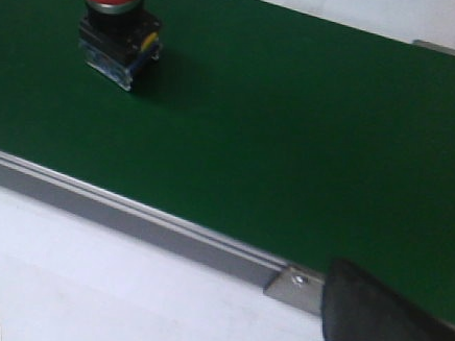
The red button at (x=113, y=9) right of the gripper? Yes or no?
No.
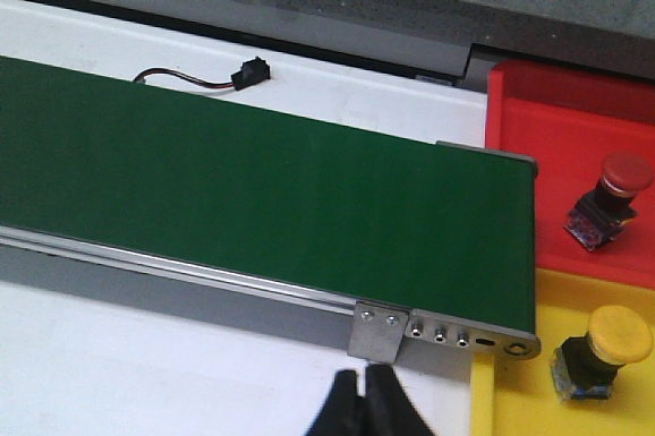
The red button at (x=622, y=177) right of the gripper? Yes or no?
Yes.
